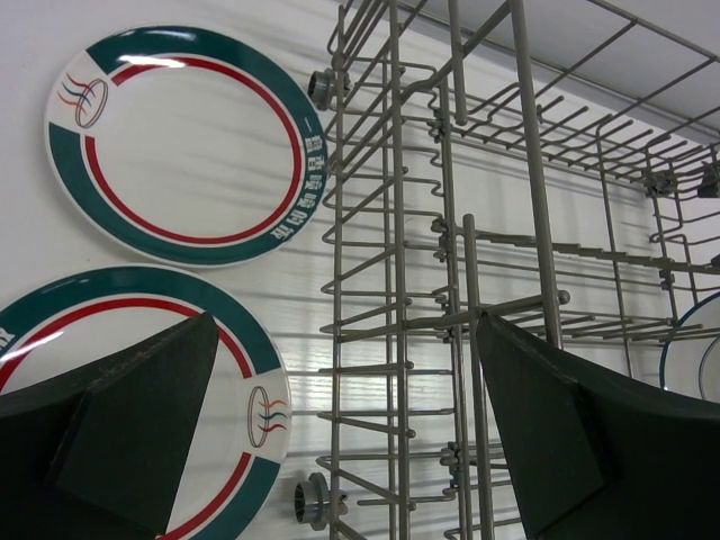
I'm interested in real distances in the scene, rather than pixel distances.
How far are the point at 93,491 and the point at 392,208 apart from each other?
1.110 feet

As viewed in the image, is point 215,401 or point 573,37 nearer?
point 215,401

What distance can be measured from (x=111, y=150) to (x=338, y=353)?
0.731ft

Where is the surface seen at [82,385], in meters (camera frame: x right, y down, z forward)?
(-0.055, 0.022, 0.085)

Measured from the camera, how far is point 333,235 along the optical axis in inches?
14.81

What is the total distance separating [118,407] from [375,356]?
0.285 metres

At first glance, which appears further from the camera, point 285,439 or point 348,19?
point 348,19

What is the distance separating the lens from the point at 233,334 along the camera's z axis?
316 millimetres

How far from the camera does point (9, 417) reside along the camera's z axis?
63 mm

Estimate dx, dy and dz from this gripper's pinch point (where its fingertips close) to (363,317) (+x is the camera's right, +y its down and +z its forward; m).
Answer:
(0.006, 0.019, 0.198)

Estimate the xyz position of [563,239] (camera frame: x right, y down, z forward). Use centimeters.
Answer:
(22.5, -3.5, 49.8)

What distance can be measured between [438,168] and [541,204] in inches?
12.11

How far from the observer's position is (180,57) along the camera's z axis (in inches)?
13.92

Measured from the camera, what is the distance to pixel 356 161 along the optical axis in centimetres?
39.7

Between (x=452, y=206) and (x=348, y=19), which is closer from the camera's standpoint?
(x=452, y=206)

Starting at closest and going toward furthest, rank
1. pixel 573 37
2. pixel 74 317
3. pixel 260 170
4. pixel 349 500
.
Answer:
pixel 74 317 → pixel 349 500 → pixel 260 170 → pixel 573 37

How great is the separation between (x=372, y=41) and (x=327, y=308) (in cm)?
28.4

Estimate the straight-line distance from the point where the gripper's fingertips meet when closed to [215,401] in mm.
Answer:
197

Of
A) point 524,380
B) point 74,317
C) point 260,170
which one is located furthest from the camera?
point 260,170

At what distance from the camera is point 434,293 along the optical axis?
1.260ft

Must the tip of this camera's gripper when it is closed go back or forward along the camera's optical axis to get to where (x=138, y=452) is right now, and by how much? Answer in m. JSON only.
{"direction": "back", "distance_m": 0.052}

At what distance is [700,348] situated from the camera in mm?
460

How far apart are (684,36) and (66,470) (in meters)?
0.764

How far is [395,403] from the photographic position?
0.361 m

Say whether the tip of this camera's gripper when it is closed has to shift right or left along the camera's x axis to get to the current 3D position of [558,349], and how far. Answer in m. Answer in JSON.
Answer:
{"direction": "right", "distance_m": 0.054}

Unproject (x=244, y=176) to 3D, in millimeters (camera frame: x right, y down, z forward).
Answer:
(-96, -76, 355)

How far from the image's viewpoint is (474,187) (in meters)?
0.459
